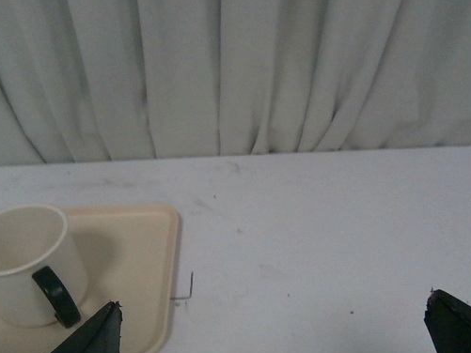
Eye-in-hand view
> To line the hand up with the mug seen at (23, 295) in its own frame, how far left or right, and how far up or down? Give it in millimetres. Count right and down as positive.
-184, 146
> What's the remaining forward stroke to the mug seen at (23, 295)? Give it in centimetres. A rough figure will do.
17
